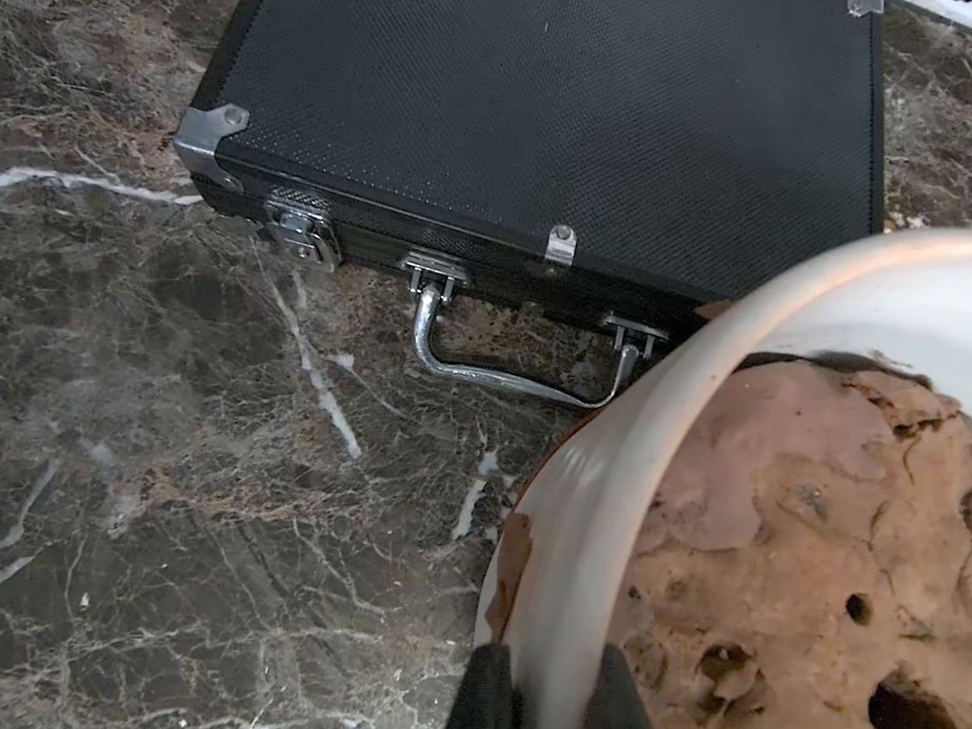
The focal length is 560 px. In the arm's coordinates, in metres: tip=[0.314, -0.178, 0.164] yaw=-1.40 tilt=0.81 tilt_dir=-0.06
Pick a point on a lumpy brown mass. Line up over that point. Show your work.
Lumpy brown mass: pixel (887, 603)
Going straight down, the gripper lands at: (548, 669)
Error right in the image ≈ 0.081 m
Error up in the image ≈ 0.007 m
Image right, in the arm's axes = (cos(yaw), sin(yaw)) = (cos(-1.40), sin(-1.40)) = (0.170, -0.985)
Image up, in the arm's axes = (-sin(yaw), cos(yaw)) = (0.985, 0.170)
Move = error right × image right + error up × image up = 0.081 × (0.170, -0.985) + 0.007 × (0.985, 0.170) = (0.021, -0.079) m
Target = tip + move = (0.314, -0.178) + (0.021, -0.079) = (0.335, -0.257) m
Length of the move = √(0.021² + (-0.079)²) = 0.082 m
Lined up before moving (within 0.02 m)? 0.082 ≥ 0.02, so no
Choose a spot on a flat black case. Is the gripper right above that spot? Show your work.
Flat black case: pixel (543, 84)
Going straight down, the gripper lands at: (548, 669)
Error right in the image ≈ 0.021 m
Error up in the image ≈ 0.198 m
Image right, in the arm's axes = (cos(yaw), sin(yaw)) = (cos(-1.40), sin(-1.40)) = (0.170, -0.985)
Image up, in the arm's axes = (-sin(yaw), cos(yaw)) = (0.985, 0.170)
Move = error right × image right + error up × image up = 0.021 × (0.170, -0.985) + 0.198 × (0.985, 0.170) = (0.199, 0.013) m
Target = tip + move = (0.314, -0.178) + (0.199, 0.013) = (0.513, -0.165) m
Length of the move = √(0.199² + 0.013²) = 0.199 m
Lined up (within 0.02 m)? 0.199 ≥ 0.02, so no
